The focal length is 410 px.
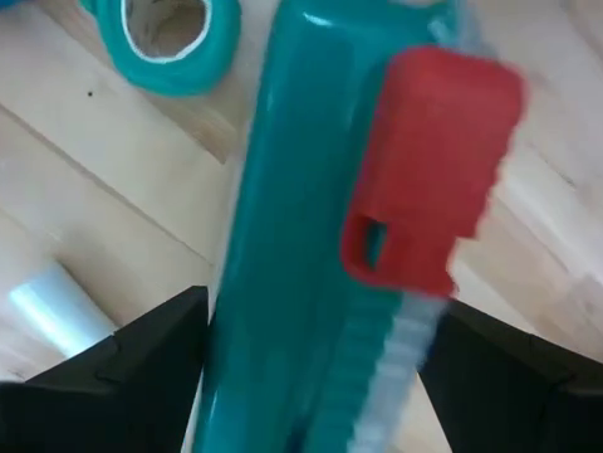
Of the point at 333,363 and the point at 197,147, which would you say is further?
the point at 197,147

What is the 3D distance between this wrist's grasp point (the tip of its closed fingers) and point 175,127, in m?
0.12

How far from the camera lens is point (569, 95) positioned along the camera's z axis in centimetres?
20.7

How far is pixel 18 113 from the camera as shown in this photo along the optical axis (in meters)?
0.17

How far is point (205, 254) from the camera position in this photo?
205 mm

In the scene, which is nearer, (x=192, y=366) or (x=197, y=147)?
(x=192, y=366)

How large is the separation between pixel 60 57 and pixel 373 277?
6.76 inches

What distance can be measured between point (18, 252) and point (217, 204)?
4.03 inches

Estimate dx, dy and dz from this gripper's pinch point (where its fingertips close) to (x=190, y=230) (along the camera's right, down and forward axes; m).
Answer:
(-0.057, -0.017, 0.090)

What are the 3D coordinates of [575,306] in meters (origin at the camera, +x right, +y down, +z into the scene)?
(0.158, 0.046, 0.247)

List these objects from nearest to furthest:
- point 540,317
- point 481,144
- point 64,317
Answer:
point 481,144
point 64,317
point 540,317

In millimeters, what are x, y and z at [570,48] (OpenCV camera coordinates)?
(125, -83, 199)

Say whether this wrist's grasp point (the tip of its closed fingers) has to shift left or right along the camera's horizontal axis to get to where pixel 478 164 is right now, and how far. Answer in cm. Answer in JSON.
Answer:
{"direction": "right", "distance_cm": 2.6}

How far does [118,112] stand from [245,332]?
0.452ft

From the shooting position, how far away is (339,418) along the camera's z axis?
0.283 ft

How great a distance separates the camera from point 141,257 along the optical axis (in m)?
0.20

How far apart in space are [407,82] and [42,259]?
0.20m

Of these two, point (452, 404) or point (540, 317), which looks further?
point (540, 317)

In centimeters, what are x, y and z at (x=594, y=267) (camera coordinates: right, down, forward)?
(16.3, 2.3, 24.1)

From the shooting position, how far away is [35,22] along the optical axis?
16.3 cm

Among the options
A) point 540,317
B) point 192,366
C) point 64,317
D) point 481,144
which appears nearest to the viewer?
point 481,144

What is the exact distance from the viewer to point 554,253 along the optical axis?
234 millimetres

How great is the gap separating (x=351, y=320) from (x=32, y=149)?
0.17m

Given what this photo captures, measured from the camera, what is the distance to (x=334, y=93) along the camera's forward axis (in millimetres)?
75

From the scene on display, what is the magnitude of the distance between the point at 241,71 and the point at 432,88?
0.442ft

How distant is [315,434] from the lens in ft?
0.29

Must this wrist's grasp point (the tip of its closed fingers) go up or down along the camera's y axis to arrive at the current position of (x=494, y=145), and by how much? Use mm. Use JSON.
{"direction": "up", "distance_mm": 32}
